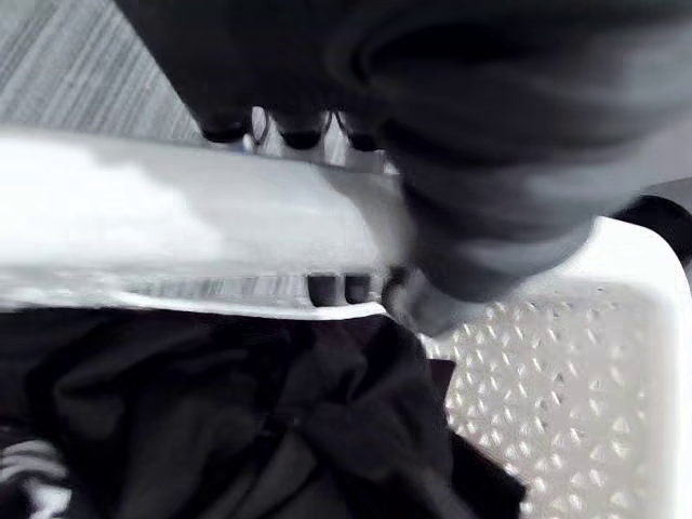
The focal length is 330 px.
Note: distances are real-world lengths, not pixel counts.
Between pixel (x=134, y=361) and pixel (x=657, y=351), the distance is 23cm.
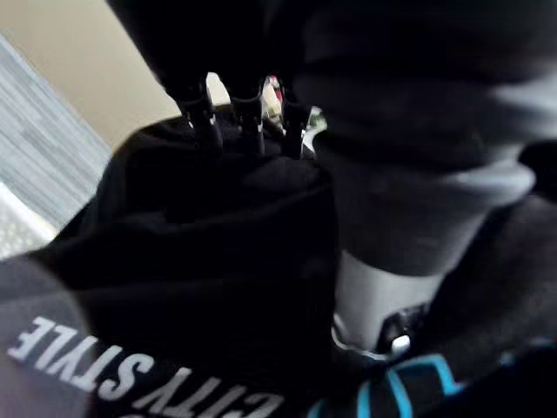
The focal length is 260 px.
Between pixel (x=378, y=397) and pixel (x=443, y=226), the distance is 5cm.
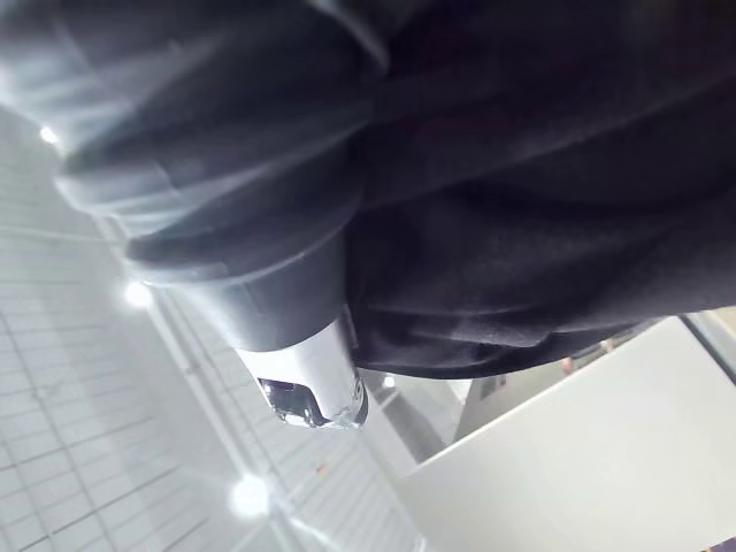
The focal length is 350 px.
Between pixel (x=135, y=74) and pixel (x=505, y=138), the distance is 6cm.
